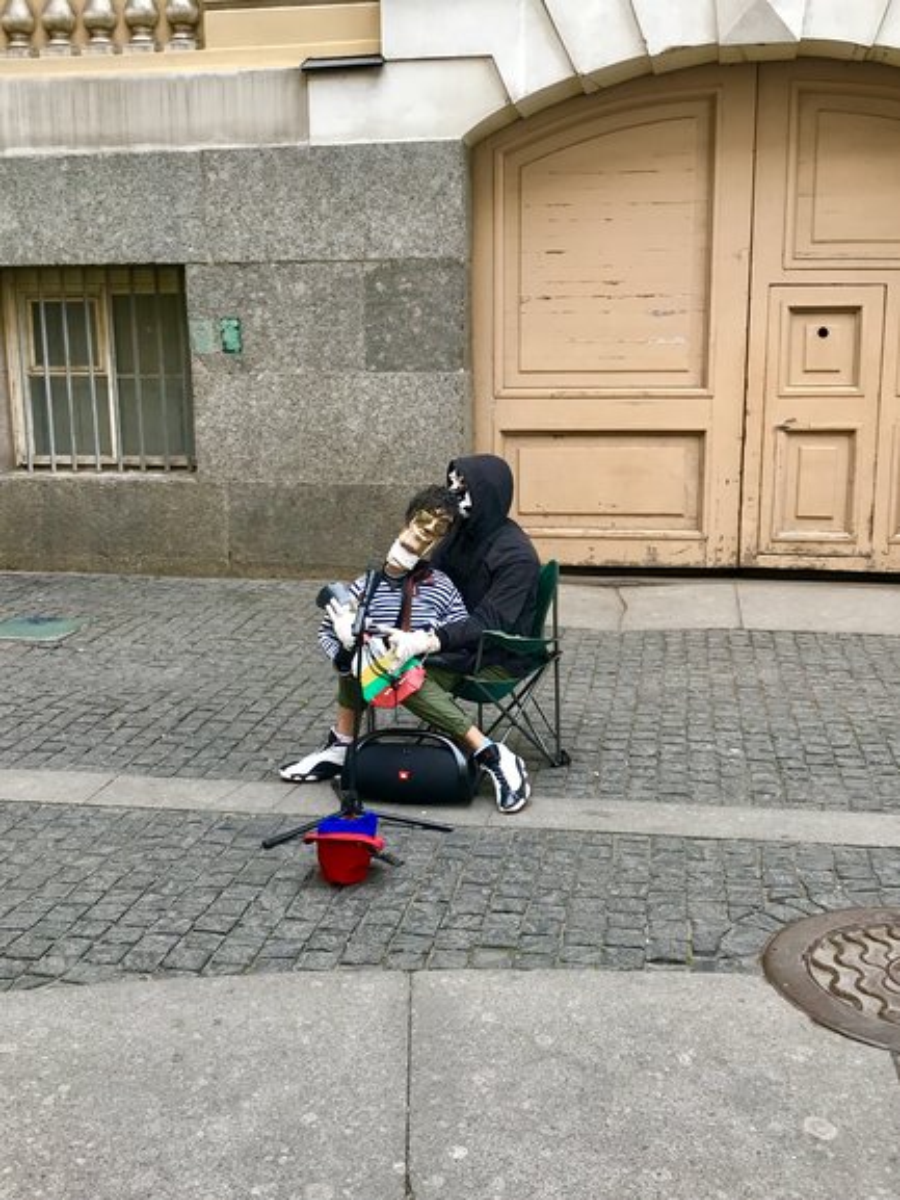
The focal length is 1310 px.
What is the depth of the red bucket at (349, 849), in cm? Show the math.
Opposite edges: (306, 842), (383, 842)
Physical span ≈ 24.6 cm
Span in the image = 383 - 306 = 77 px
Distance = focal length · physical span / span in the image = 1310 · 24.6 / 77 = 418.5 cm
